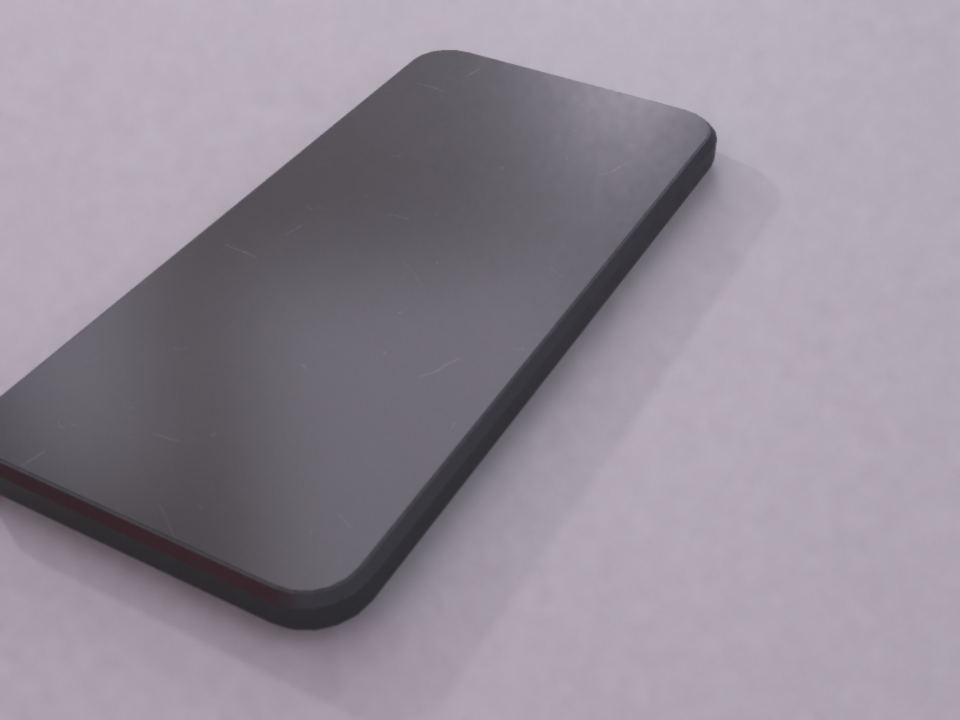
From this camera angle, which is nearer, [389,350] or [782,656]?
[782,656]

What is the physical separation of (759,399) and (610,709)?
0.07 meters

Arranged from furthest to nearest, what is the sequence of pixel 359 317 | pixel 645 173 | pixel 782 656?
1. pixel 645 173
2. pixel 359 317
3. pixel 782 656

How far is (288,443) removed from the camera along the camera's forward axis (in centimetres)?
22.0

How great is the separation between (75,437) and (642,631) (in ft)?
0.32

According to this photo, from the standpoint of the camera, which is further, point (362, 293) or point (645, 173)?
point (645, 173)

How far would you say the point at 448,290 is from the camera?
251mm

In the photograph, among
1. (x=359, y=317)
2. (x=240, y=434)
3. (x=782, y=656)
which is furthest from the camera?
(x=359, y=317)

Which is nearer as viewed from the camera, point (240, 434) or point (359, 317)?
point (240, 434)

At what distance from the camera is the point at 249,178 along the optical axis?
0.967ft

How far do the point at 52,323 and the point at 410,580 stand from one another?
0.311ft

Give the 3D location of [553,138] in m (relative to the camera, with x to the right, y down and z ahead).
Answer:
(0.016, -0.048, 0.292)

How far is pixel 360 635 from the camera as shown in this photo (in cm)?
20.1

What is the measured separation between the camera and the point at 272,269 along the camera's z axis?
0.839ft

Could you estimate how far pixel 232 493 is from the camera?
0.21m

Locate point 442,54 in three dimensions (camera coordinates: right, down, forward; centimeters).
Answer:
(-0.9, -7.3, 32.1)

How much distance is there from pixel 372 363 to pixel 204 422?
0.03 meters

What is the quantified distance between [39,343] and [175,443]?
4.9cm

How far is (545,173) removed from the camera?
0.28 meters

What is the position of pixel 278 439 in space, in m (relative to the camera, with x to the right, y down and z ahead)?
(-0.033, 0.013, 0.221)

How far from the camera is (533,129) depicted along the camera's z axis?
29.5cm

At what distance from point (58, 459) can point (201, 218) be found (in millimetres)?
81

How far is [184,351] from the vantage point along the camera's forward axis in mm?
237
